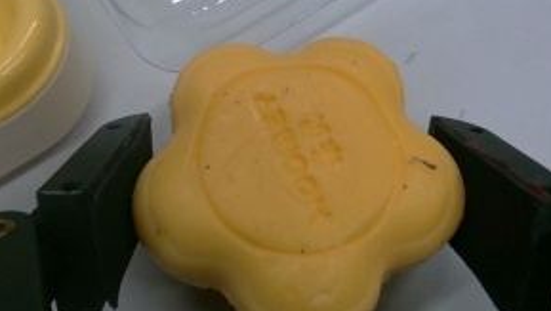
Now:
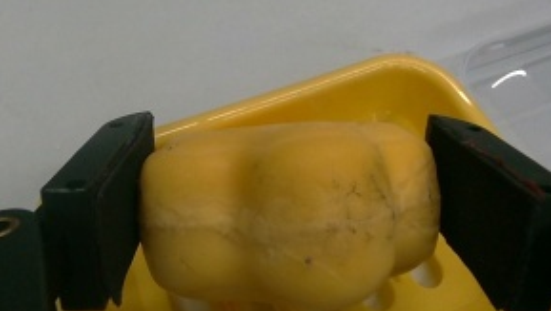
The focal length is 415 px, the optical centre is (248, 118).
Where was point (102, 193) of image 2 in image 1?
on the gripper
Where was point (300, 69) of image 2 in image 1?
out of view
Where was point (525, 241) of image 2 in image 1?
on the gripper
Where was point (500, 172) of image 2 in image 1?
on the gripper
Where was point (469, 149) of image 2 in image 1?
on the gripper
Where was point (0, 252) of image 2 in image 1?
on the gripper
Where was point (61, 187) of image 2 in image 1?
on the gripper
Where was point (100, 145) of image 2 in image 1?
on the gripper
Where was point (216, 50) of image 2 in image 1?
out of view
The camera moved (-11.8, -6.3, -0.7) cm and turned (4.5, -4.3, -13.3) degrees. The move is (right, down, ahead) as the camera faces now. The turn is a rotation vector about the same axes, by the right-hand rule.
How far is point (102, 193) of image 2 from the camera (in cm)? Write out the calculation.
Match in image 1: it moves with the camera, so can't triangulate
Estimated depth ≈ 6.8 cm
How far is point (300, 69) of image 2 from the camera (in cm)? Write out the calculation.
Match in image 1: out of view, so can't triangulate
Estimated depth ≈ 17.3 cm
